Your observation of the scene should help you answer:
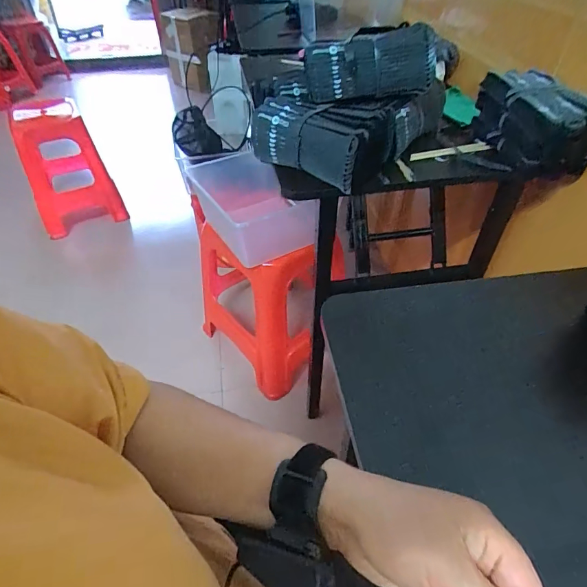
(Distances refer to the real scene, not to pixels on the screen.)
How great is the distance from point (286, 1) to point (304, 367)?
4.553ft

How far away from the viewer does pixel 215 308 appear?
122.0 cm

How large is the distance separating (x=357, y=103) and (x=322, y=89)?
62mm

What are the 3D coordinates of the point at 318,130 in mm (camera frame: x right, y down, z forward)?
(38, -247, 607)

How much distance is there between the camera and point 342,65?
0.629 m

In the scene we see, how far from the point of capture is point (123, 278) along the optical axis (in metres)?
1.797

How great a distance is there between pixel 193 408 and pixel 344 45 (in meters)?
0.575

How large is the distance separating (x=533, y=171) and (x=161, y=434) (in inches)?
25.78

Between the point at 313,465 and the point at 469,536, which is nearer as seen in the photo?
the point at 469,536

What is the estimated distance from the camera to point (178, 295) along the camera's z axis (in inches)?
68.45

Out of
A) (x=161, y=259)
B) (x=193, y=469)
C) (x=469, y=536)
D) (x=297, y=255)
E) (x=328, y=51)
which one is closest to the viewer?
(x=469, y=536)

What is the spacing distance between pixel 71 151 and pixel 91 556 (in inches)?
68.48

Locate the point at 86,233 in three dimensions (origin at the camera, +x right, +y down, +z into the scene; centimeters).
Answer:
(-89.6, -26.0, 172.5)

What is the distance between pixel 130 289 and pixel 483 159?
1.558 metres

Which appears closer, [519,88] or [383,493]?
[383,493]

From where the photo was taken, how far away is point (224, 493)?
297mm

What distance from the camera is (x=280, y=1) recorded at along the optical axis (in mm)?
1542

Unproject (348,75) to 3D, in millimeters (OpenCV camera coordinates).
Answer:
(87, -348, 638)

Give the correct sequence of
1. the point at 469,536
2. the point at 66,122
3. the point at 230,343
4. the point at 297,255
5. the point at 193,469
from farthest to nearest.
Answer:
the point at 66,122
the point at 230,343
the point at 297,255
the point at 193,469
the point at 469,536

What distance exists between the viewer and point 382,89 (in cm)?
65.2

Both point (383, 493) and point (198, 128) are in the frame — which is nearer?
point (383, 493)

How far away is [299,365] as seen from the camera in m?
1.090

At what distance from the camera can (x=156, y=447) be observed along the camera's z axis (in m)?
0.309
